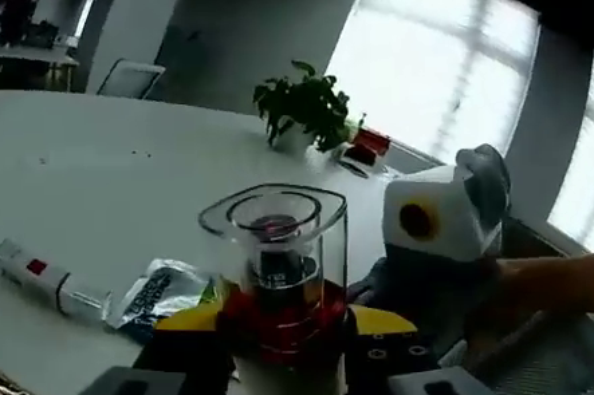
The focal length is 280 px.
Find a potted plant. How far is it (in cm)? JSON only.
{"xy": [303, 111], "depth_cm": 94.2}
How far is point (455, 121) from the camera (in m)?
2.048
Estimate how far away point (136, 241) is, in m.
0.285
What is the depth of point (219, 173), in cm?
58.9
